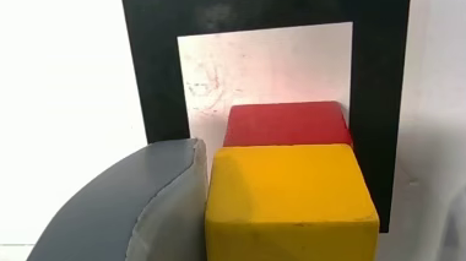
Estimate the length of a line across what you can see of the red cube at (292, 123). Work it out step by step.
Physical size ≈ 4.1 cm
Endpoints: (227, 125), (346, 123)
Size in the image = √((346 − 227)² + (125 − 123)²) = 119 px
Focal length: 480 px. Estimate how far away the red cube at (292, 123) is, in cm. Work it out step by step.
Distance from the camera = focal length × physical size / size in the image = 480 × 4.1 / 119 = 16.5 cm
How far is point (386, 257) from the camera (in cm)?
20.8
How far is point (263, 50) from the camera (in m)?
0.171
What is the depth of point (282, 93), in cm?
17.8
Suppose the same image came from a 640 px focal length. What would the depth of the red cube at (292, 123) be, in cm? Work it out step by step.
Distance from the camera = focal length × physical size / size in the image = 640 × 4.1 / 119 = 22.1 cm
